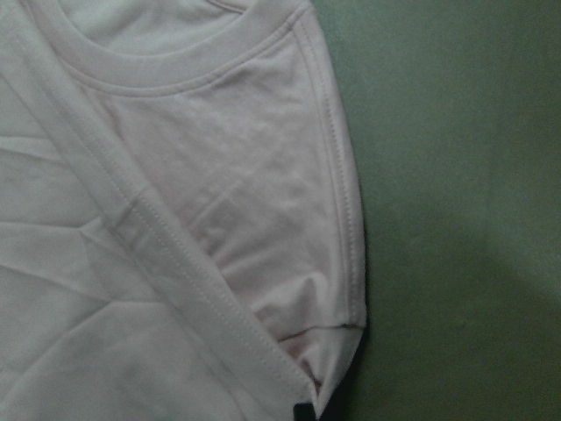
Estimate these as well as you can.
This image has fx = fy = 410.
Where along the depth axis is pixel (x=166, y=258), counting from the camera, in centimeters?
About 17.1 centimeters.
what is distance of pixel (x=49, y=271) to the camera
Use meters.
About 0.184 meters.
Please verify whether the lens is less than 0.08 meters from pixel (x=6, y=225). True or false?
false
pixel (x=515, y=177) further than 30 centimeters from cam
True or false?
false
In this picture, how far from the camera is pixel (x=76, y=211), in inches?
Maybe 7.3 inches.
